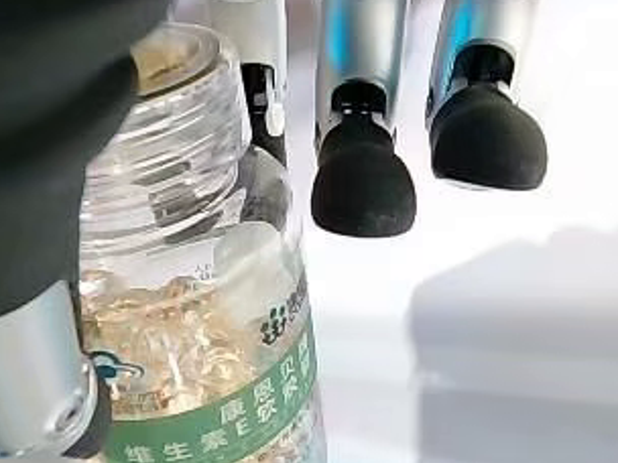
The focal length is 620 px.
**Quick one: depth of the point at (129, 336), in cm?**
9.9 centimetres.

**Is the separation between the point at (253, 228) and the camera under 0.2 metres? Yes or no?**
Yes.

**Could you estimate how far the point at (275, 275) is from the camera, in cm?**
10.8 centimetres.

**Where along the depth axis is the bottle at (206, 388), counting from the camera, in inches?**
4.2 inches.

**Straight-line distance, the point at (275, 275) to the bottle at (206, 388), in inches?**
0.9 inches.

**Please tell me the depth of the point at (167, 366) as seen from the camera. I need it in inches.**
4.0 inches.

